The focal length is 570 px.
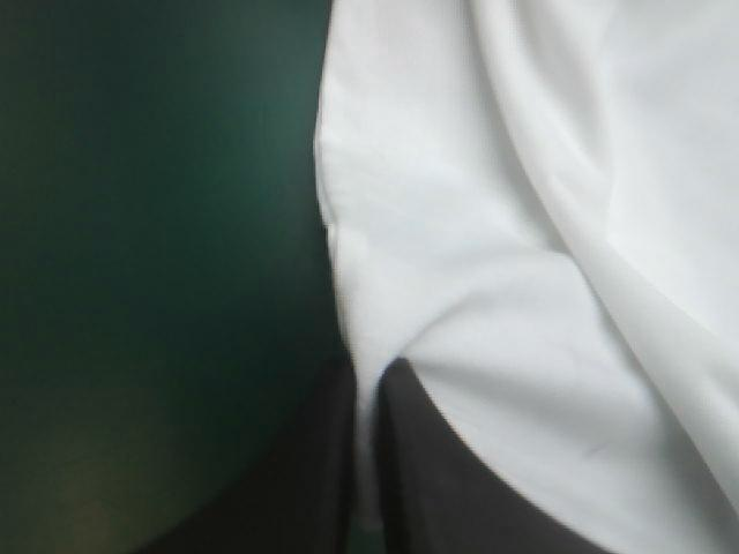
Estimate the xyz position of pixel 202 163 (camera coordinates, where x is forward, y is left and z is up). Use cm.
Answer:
(19.1, 5.4, 2.8)

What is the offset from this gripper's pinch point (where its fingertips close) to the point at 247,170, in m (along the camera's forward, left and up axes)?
(0.071, 0.041, 0.058)

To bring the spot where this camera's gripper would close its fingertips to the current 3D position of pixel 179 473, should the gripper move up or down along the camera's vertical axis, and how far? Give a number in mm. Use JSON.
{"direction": "down", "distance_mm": 39}

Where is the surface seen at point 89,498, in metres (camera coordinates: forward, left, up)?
(0.177, 0.084, -0.077)

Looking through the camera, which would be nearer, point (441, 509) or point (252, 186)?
point (441, 509)

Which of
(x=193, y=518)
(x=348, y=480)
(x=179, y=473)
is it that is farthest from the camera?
(x=179, y=473)

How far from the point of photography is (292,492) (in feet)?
0.232

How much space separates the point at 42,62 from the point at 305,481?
0.585 ft

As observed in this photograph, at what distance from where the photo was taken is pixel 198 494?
179mm

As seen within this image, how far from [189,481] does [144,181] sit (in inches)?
3.82

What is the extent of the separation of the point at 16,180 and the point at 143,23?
6.6 centimetres

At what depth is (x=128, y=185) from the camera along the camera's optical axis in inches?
7.42

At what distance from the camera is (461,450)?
82mm

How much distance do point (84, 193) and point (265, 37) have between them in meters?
0.079

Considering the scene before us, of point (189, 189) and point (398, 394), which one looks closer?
point (398, 394)

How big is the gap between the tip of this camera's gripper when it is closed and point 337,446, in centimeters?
3.8

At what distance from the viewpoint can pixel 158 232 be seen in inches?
7.38

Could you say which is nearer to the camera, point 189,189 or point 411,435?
point 411,435

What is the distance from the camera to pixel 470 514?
6.5cm

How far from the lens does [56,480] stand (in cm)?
17.7

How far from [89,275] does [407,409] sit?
13.3cm

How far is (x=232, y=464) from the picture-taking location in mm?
181

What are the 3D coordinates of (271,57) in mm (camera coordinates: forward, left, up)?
(196, 32, 66)

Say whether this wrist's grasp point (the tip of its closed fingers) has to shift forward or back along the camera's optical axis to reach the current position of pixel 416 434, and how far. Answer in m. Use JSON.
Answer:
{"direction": "back", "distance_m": 0.034}

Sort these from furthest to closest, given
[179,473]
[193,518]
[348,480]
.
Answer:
[179,473] → [348,480] → [193,518]

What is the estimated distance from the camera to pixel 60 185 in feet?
0.613

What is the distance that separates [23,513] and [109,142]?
11.8 cm
